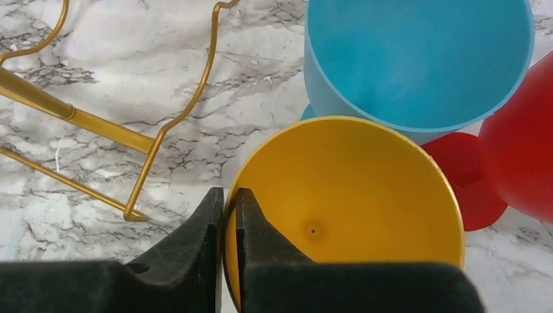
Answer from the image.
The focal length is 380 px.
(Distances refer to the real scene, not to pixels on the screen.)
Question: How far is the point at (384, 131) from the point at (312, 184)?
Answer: They're about 1.9 in apart.

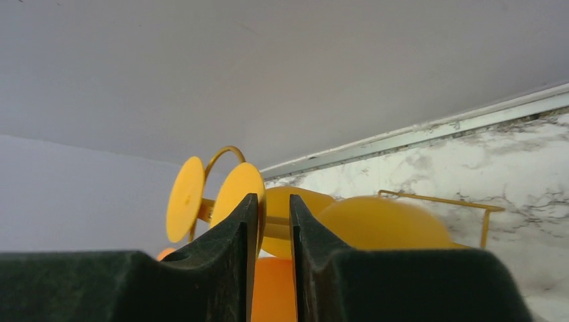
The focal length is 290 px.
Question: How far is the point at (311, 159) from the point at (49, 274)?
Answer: They're about 25.3 in apart.

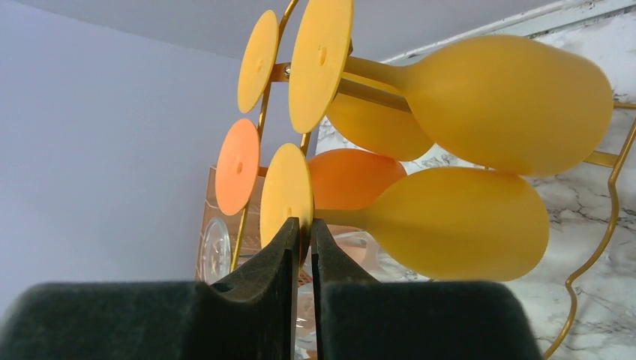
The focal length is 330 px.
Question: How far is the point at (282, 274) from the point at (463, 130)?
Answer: They're about 5.3 in apart.

